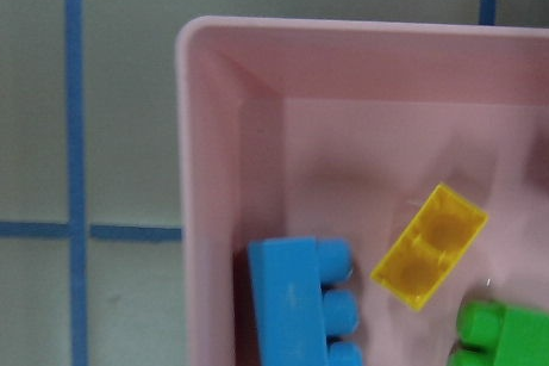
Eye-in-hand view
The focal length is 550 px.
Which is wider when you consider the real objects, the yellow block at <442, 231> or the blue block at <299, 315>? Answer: blue block
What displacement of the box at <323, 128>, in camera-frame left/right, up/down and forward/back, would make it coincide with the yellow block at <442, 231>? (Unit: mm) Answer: right: 78; down: 73; back: 28
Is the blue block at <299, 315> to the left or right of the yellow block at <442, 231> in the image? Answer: left
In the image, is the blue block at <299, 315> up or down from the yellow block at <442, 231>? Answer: down
